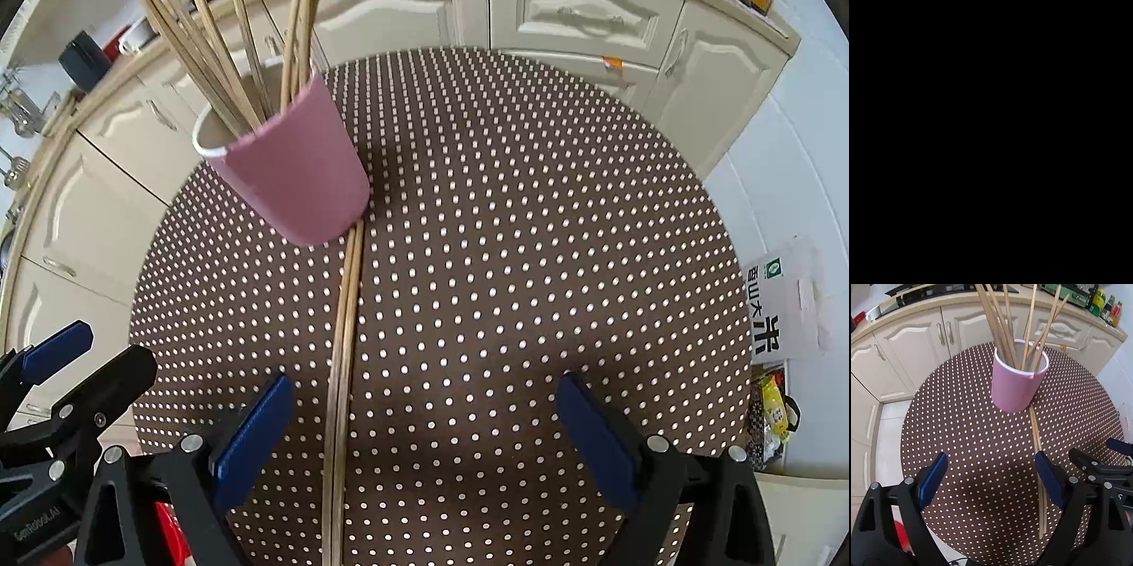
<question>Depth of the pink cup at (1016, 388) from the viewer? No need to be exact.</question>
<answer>18 cm</answer>
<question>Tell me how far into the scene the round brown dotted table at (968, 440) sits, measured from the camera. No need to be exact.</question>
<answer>23 cm</answer>
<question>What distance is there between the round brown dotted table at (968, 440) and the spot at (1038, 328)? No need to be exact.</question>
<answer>66 cm</answer>
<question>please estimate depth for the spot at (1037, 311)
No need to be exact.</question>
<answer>43 cm</answer>
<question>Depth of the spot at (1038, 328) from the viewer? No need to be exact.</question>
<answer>52 cm</answer>
